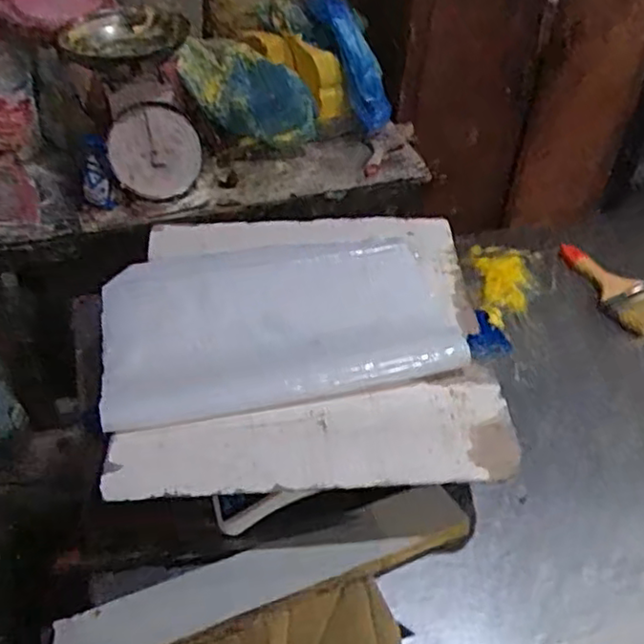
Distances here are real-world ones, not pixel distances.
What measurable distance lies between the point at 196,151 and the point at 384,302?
2.244 ft

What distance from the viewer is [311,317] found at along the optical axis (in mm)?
844

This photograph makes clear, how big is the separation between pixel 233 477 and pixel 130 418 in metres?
0.137

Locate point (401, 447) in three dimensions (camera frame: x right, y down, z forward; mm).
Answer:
(82, 129, 706)

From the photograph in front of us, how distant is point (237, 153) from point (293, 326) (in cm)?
83.6

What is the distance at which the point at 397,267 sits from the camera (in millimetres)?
911

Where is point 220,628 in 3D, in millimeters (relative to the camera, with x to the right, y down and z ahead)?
(-98, 296, 662)

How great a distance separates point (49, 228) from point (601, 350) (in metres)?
1.041

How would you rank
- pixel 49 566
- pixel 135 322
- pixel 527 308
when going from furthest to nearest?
pixel 527 308 > pixel 135 322 > pixel 49 566

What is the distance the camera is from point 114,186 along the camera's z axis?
139.7 cm

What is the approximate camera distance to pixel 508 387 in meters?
0.951

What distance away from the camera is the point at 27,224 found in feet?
4.348

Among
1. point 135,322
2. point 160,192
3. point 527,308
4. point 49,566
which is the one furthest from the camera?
point 160,192

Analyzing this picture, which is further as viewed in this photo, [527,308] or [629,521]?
[527,308]

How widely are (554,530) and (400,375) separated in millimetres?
260

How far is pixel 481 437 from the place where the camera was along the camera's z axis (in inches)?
28.42

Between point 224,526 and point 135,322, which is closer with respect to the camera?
point 224,526

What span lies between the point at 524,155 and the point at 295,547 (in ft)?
4.646

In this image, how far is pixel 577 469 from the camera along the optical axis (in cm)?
87.2

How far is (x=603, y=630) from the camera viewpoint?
27.88 inches

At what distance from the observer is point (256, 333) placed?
32.58 inches

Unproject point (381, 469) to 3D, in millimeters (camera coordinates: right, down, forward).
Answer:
(60, 147, 685)

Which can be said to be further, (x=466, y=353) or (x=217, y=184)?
(x=217, y=184)
